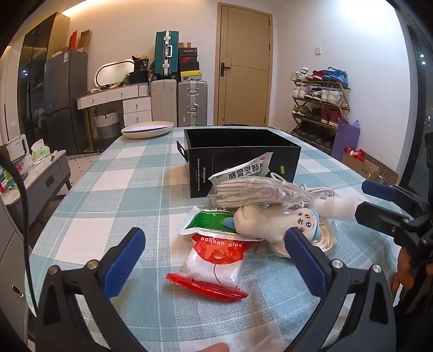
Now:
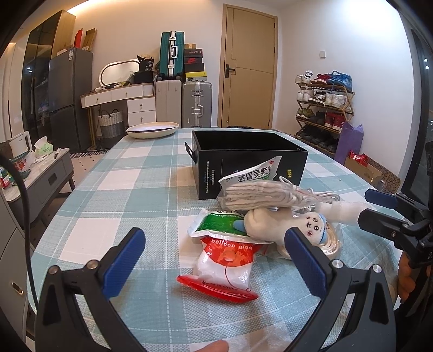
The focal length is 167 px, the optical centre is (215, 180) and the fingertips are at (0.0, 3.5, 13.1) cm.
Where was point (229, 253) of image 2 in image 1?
[219, 251]
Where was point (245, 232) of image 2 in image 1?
[234, 230]
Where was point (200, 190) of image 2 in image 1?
[192, 188]
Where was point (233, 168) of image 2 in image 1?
[224, 165]
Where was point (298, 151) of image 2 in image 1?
[291, 147]
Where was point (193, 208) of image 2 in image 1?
[185, 206]
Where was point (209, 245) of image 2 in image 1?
[199, 243]
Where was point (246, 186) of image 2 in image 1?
[236, 183]
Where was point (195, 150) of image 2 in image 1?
[187, 148]
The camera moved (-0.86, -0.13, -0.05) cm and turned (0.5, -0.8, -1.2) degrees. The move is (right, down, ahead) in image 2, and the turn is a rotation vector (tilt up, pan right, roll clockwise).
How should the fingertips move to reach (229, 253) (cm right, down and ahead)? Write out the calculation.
Same point in image 1: (219, 251)
Lens distortion: too large to triangulate
Depth ≈ 12.9 cm
Right of the camera ≈ 1.2 cm
Down from the camera ≈ 6.2 cm
From the fingertips = (right, down, depth) - fingertips = (1.2, 6.2, 12.9) - (0.0, 3.5, 13.1) = (1.2, 2.7, -0.2) cm
Between the fingers? no
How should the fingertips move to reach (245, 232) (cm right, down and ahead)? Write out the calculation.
Same point in image 1: (234, 230)
Lens distortion: small
Without the rotation = (234, 230) rotated by (-0.5, 0.8, 1.2) degrees = (235, 232)
Parallax in x = 235 - 245 = -10 px
Pixels from centre = 235 - 215 = 20 px
Depth = (focal length · move right - pixels from centre · move ahead) / parallax = (167 · (-0.86) - 20 · (-0.05)) / (-10) = (-143.62 - (-1)) / (-10) = -142.62 / (-10) = 14.3 cm
Right of the camera ≈ 2.6 cm
Down from the camera ≈ 4.7 cm
From the fingertips = (right, down, depth) - fingertips = (2.6, 4.7, 14.3) - (0.0, 3.5, 13.1) = (2.6, 1.2, 1.2) cm
Between the fingers? maybe
